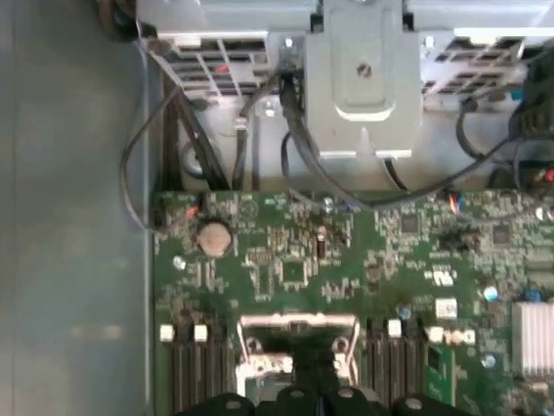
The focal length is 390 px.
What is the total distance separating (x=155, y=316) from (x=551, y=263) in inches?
9.95

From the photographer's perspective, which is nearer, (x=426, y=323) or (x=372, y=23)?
(x=372, y=23)

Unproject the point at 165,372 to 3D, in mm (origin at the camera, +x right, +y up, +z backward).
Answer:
(-70, -103, -243)

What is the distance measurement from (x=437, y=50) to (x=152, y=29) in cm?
13.2

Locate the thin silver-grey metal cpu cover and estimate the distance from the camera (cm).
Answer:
[310, 319], 24.3 cm

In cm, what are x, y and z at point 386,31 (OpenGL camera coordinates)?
(4.7, 7.5, -16.4)

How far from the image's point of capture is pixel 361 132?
16.3 cm

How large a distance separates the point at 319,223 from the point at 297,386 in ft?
0.448

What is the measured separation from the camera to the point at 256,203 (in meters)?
0.246

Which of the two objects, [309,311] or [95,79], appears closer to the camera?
[95,79]

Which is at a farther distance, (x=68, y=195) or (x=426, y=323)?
(x=426, y=323)

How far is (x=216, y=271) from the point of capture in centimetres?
24.5

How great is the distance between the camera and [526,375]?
0.771ft

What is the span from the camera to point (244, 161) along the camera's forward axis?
0.262 meters

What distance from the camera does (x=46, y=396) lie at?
5.55 inches

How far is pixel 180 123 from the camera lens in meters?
0.264

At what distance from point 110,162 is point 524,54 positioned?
212mm

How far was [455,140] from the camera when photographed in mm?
257
